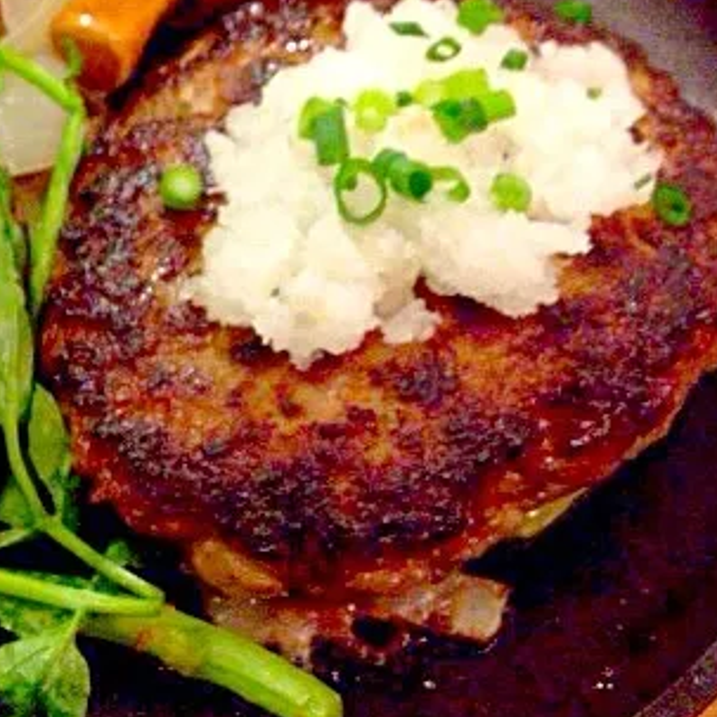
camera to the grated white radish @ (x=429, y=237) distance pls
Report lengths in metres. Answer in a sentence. The camera is separated from the grated white radish @ (x=429, y=237) by 0.348 meters.
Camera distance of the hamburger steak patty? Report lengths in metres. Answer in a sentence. The z-distance from the camera to the hamburger steak patty is 0.341 meters.
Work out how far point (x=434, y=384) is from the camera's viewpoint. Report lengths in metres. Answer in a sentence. The range from the camera to point (x=434, y=384) is 0.341 meters.
